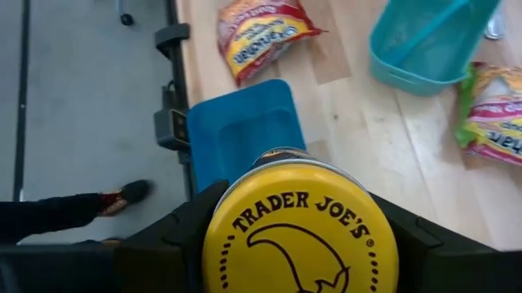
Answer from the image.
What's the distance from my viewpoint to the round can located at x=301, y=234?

63 mm

